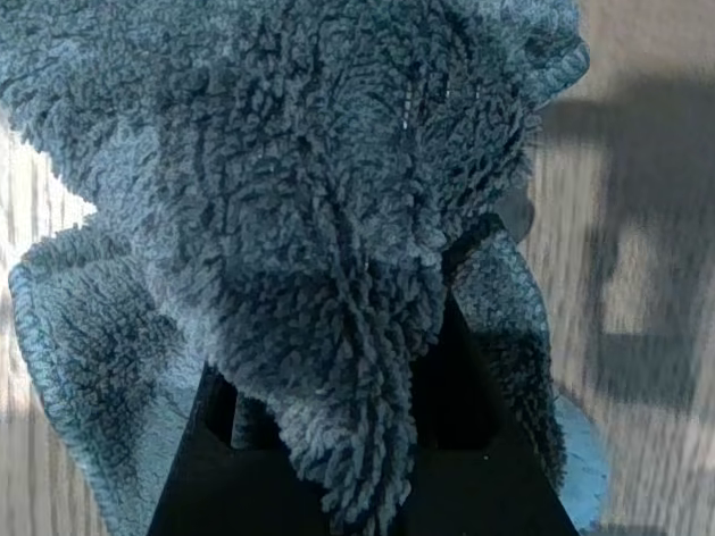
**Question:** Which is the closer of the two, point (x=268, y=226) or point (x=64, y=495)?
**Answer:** point (x=268, y=226)

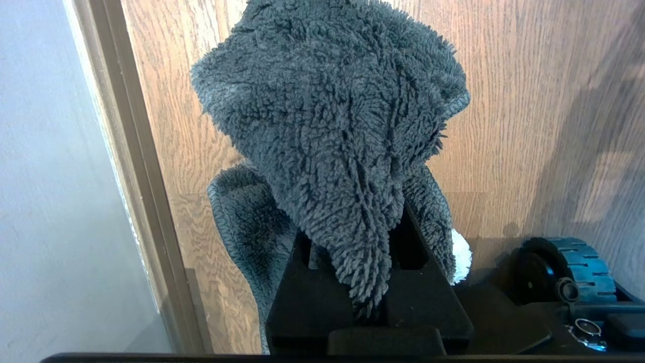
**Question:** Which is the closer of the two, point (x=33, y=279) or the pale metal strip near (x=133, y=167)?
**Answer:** point (x=33, y=279)

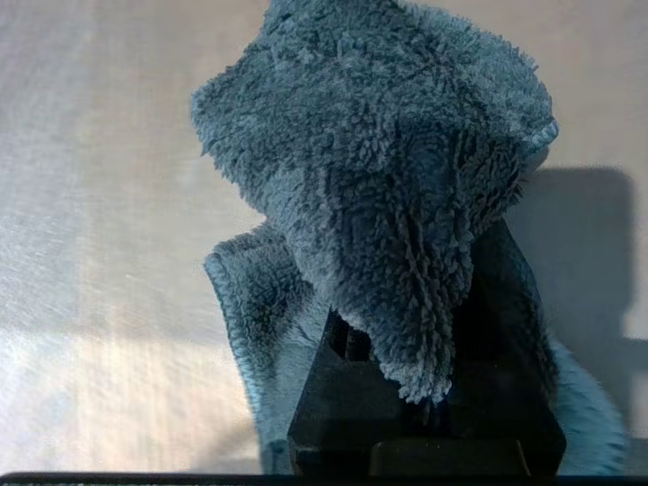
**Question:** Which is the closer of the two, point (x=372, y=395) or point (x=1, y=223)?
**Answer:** point (x=372, y=395)

